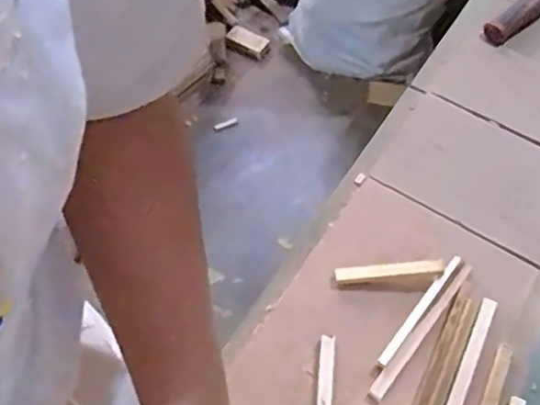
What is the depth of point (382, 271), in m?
0.615
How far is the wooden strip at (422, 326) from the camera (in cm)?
60.0
